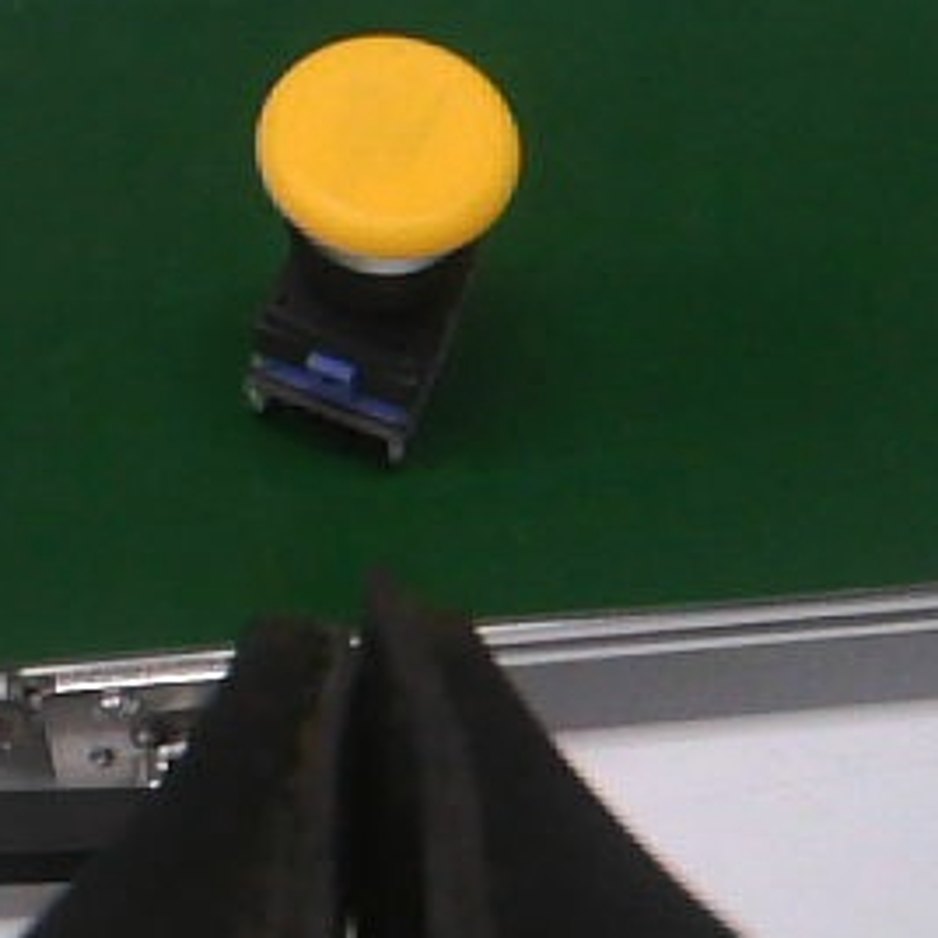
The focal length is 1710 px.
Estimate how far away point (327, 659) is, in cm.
11.0
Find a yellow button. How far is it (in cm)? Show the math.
Location: (386, 134)
Endpoints: (260, 147), (519, 147)
Size in the image = 519 − 260 = 259 px
Real size ≈ 3.8 cm
Depth = focal length × real size / size in the image = 1710 × 3.8 / 259 = 25.1 cm
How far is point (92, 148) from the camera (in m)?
0.332
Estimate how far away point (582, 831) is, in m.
0.086
